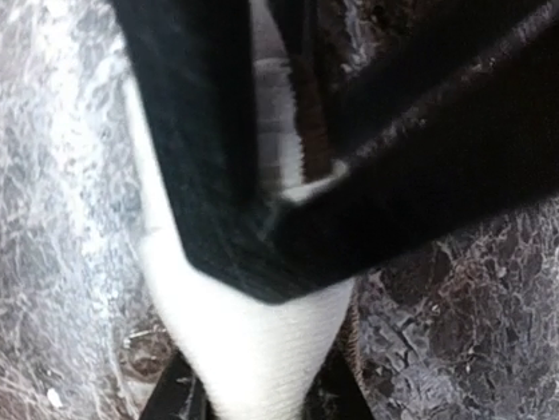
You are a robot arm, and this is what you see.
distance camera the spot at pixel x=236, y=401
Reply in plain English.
Somewhere near 2.5 inches.
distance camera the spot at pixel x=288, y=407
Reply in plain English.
Somewhere near 2.5 inches.
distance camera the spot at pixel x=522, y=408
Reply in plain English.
Somewhere near 4.2 inches.
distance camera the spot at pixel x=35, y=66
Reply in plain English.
Somewhere near 3.3 inches.
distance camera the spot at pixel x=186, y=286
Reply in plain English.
Somewhere near 2.5 inches.
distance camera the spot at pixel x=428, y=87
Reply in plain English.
Somewhere near 2.7 inches.
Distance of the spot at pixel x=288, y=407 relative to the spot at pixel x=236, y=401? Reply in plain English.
0.3 inches
